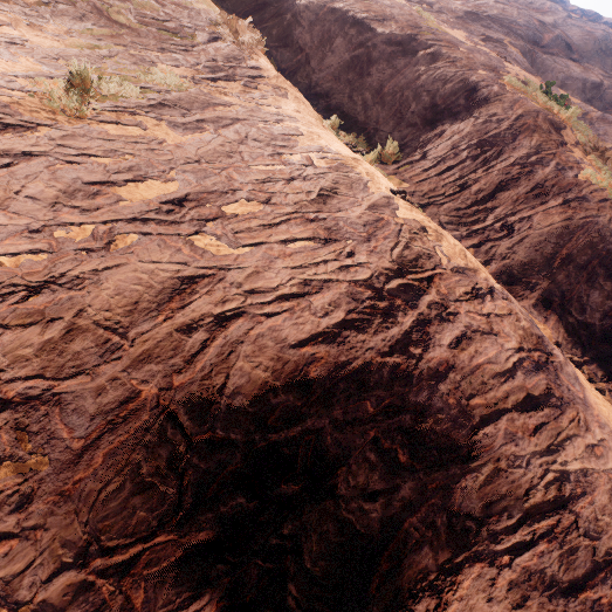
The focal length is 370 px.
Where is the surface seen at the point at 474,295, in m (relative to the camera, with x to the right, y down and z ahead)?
(2.03, -0.12, 4.61)

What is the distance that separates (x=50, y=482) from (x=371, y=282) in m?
3.45

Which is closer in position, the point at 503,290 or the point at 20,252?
the point at 20,252

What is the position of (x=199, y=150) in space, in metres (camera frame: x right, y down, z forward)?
(-1.55, -2.25, 5.37)

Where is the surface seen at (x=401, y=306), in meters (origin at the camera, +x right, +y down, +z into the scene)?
(1.04, 0.00, 4.14)

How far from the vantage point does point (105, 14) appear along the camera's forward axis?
731cm

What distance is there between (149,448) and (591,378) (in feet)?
19.9

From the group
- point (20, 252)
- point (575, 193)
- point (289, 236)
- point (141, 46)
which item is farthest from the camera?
point (575, 193)

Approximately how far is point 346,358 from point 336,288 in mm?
832

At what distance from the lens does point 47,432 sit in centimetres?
280

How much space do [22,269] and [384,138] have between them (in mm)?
9649

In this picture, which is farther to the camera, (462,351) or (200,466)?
(462,351)

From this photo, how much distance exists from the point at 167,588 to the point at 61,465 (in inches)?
48.8

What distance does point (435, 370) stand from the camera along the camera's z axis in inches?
150

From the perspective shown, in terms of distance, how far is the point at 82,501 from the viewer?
2.75 metres

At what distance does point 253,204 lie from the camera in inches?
192

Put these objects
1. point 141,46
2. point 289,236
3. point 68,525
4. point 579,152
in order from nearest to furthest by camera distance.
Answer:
point 68,525 → point 289,236 → point 141,46 → point 579,152

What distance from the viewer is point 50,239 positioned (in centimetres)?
362

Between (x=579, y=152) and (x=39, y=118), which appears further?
(x=579, y=152)

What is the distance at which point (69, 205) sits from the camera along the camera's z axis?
3.96m

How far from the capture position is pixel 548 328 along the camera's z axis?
22.9 ft

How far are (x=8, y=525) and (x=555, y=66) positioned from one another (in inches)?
1026

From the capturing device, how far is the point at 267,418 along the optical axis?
11.1ft
